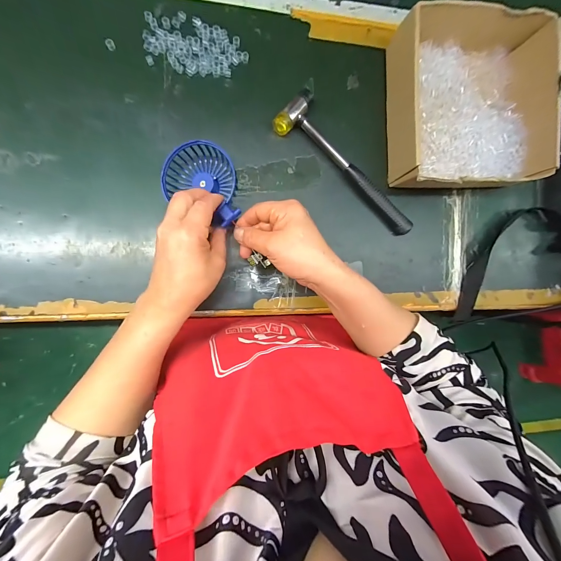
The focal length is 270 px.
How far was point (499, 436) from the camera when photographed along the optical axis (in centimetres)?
23.6

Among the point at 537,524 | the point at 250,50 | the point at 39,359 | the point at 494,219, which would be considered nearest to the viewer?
the point at 537,524

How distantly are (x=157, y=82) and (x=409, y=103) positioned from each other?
0.312 meters

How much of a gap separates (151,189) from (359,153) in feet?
0.944

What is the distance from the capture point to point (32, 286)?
12.60 inches

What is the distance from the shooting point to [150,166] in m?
0.335

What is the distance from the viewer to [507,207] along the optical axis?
41.8 cm

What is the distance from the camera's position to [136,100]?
33.2 cm

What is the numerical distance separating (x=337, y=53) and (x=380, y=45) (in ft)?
0.204

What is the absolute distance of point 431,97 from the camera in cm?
38.0

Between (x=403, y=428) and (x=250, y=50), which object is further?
(x=250, y=50)

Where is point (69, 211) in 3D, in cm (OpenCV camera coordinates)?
(-26.0, -8.4, 32.6)

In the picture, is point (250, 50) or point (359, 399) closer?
point (359, 399)

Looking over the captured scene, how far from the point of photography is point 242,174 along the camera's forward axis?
0.360 metres

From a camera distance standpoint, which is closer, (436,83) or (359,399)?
(359,399)

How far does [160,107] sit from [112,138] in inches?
2.75

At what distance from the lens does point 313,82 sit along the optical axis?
0.370 m

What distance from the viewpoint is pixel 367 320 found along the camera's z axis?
304mm

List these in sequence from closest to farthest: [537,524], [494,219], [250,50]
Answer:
[537,524], [250,50], [494,219]

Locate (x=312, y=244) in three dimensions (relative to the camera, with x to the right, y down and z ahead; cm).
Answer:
(3.2, -3.7, 27.7)

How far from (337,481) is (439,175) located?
0.399 meters

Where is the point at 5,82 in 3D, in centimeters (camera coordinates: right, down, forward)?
(-32.1, -23.0, 31.2)

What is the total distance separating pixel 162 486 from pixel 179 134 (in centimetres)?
37.1
